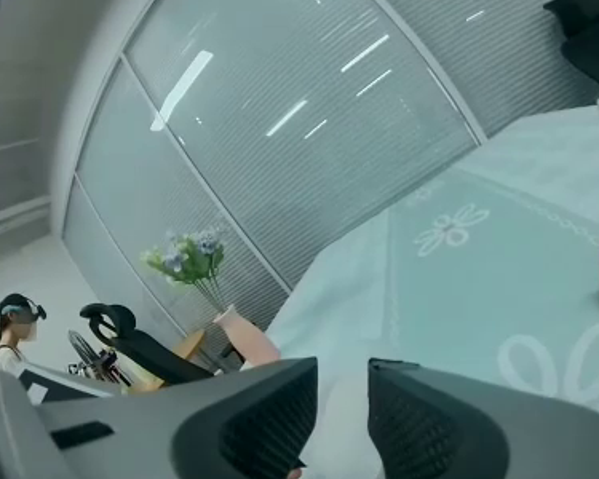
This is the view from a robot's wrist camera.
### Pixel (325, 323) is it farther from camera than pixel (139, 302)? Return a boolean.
False

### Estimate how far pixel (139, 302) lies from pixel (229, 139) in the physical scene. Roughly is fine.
The direct distance between pixel (229, 139) and pixel (139, 302) works out to 1647 mm.

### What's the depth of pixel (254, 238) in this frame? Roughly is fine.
The distance from the camera to pixel (254, 238) is 1192 mm.

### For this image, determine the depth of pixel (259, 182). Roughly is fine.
The z-distance from the camera to pixel (259, 182) is 1072 mm.

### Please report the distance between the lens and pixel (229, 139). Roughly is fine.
From the viewpoint of this photo, pixel (229, 139) is 1051 mm away.

